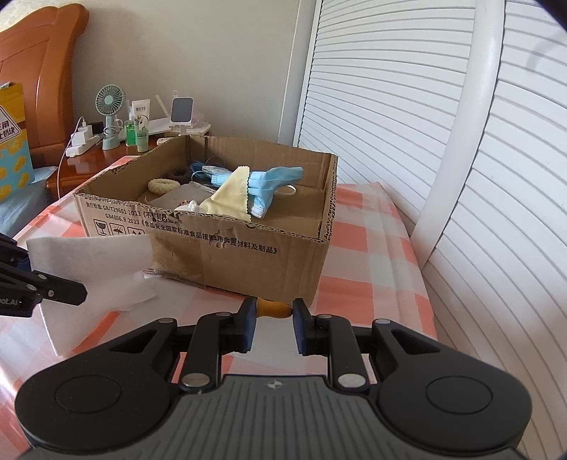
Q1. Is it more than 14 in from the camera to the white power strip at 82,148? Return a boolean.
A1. True

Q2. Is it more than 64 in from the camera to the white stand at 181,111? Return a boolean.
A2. False

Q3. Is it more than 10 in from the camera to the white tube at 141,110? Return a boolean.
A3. True

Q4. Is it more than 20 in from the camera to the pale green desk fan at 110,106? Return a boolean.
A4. True

